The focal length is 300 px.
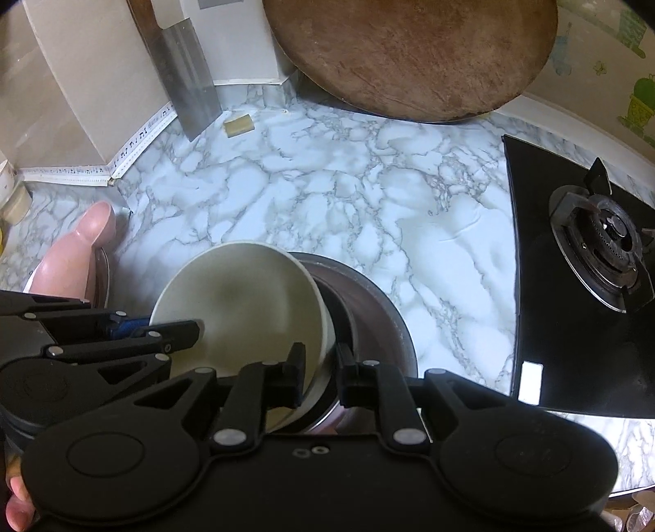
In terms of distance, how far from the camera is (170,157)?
41.6 cm

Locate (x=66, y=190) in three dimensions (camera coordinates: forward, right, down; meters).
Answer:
(0.386, -0.457, -0.157)

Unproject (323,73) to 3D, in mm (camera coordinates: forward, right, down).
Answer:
(377, 3, -301)

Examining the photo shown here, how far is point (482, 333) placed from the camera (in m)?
0.260

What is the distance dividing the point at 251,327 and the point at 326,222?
184 millimetres

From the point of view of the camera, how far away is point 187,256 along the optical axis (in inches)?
12.79

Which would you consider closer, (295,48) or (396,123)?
(295,48)

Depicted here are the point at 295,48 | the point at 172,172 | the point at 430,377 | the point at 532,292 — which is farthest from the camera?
the point at 172,172

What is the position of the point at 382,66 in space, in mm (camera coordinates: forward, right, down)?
(347, 85, -297)

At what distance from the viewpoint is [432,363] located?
0.251 m

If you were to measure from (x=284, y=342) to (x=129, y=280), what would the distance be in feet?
0.837

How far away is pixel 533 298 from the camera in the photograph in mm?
265

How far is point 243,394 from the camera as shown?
0.075m

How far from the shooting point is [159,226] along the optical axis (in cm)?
35.2

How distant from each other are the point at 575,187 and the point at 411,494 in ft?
1.680

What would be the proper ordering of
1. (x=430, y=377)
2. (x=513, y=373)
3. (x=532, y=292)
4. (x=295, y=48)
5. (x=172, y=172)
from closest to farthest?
(x=430, y=377), (x=513, y=373), (x=532, y=292), (x=295, y=48), (x=172, y=172)

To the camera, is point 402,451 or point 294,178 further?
point 294,178

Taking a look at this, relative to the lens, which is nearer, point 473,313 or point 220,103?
point 473,313

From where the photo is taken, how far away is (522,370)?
0.230 metres

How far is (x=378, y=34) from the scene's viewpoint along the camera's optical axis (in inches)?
11.87

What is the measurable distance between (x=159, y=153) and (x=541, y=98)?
0.670m

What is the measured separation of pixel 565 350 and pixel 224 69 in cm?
62.3

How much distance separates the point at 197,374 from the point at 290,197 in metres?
0.298
